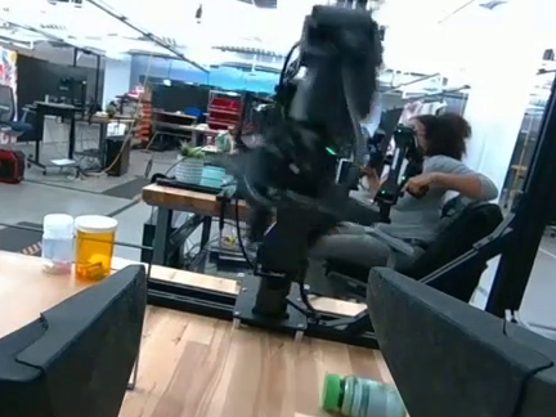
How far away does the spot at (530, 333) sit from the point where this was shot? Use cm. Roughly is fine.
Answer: Around 7 centimetres.
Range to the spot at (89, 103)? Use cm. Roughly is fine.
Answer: About 532 centimetres.
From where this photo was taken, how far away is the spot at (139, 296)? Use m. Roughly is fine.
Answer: 0.09 metres from the camera.
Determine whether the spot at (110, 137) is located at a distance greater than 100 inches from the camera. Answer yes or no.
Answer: yes
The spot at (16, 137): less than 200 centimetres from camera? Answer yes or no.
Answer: no
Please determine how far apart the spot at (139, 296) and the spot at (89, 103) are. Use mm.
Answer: My estimate is 5955 millimetres.
